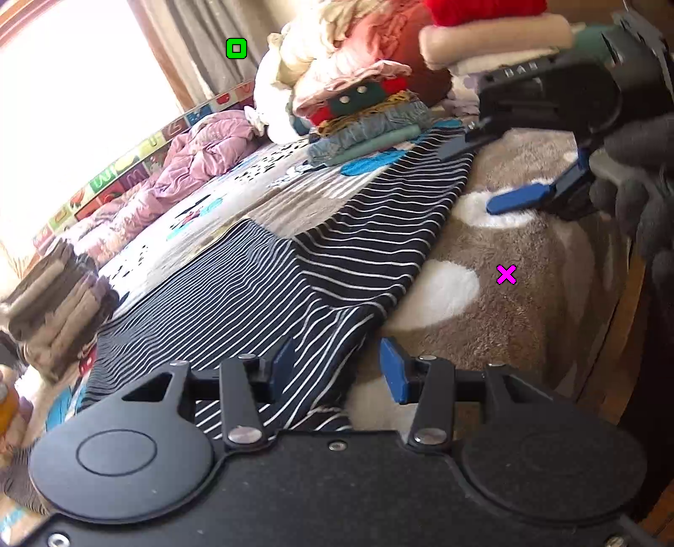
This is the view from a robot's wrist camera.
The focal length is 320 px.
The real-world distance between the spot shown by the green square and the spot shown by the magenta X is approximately 2.078 m.
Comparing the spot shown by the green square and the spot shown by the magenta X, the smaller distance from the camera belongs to the spot shown by the magenta X.
